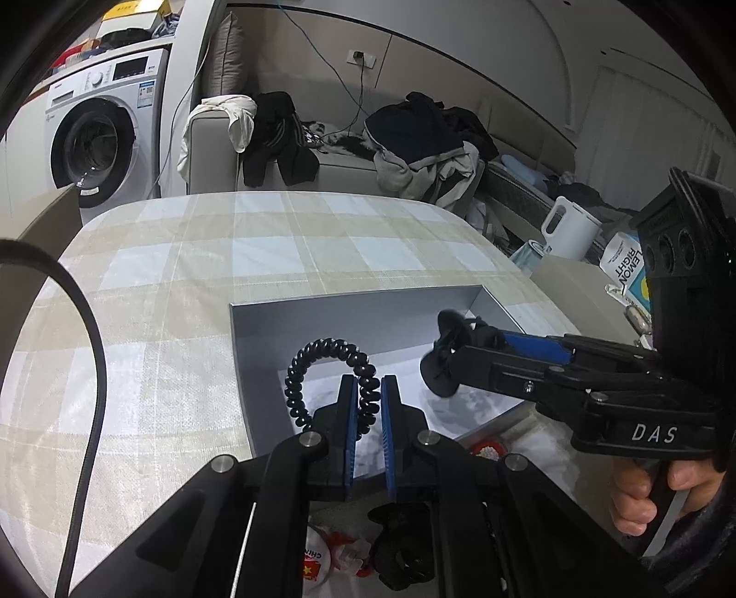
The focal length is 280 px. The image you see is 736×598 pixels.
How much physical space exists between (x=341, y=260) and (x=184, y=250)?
177 millimetres

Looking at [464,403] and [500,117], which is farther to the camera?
[500,117]

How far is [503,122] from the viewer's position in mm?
1724

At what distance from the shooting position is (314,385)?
18.2cm

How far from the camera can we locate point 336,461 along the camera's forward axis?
0.070m

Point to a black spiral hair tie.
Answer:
(322, 354)

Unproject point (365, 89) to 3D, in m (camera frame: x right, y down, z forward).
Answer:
(-0.012, -1.391, 1.350)

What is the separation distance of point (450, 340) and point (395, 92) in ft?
6.364

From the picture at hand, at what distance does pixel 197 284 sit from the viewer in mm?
223

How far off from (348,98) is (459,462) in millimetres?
1645

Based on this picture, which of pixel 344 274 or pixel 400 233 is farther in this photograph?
pixel 400 233

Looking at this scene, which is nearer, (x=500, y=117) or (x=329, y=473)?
(x=329, y=473)

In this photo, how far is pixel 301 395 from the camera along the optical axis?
139 millimetres

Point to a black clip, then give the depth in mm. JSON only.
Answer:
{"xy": [400, 552], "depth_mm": 94}

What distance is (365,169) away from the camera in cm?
102.4

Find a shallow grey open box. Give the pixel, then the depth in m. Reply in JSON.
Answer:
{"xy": [350, 306], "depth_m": 0.166}

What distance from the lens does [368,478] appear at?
0.092 metres

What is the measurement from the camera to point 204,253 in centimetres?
25.7

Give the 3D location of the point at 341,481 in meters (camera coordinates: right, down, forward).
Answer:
(-0.007, 0.043, 0.063)

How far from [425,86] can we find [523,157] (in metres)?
1.184
